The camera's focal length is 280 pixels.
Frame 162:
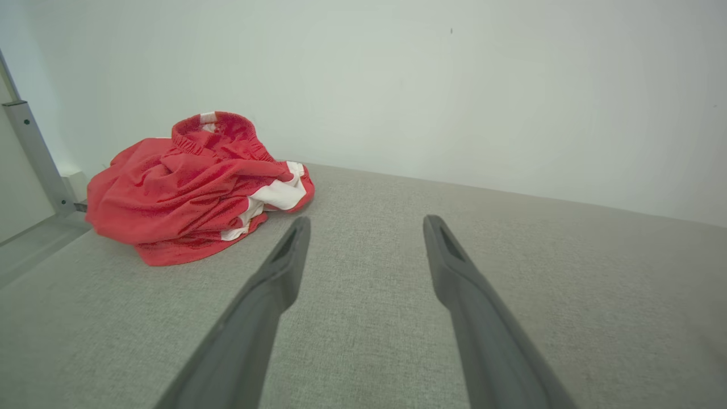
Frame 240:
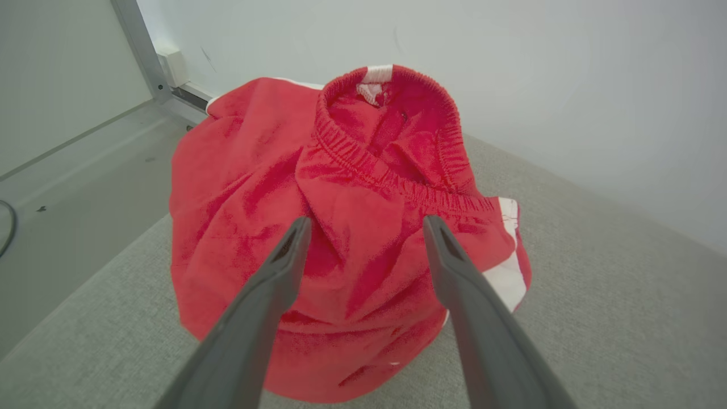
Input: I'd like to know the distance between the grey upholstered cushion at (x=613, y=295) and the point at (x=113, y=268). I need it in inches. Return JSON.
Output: {"value_in": 15.5}
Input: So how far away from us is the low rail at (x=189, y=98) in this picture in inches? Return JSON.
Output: {"value_in": 28.1}
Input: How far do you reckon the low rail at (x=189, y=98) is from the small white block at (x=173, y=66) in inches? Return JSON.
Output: {"value_in": 3.2}
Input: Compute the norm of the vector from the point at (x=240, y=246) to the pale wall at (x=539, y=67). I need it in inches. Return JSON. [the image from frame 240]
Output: {"value_in": 18.0}
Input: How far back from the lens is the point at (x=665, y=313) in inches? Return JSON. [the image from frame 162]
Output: {"value_in": 9.9}
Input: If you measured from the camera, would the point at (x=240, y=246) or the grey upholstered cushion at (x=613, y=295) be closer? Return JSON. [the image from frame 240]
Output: {"value": "point at (x=240, y=246)"}
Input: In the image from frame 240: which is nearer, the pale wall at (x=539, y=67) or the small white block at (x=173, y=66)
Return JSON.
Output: {"value": "pale wall"}
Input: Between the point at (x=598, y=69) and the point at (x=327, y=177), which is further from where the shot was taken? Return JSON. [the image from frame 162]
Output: {"value": "point at (x=598, y=69)"}
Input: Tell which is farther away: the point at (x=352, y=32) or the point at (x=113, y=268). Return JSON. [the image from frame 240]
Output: {"value": "point at (x=352, y=32)"}
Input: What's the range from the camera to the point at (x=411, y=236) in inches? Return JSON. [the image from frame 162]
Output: {"value_in": 12.6}
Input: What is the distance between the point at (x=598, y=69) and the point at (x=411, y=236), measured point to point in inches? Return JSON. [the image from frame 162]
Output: {"value_in": 22.0}
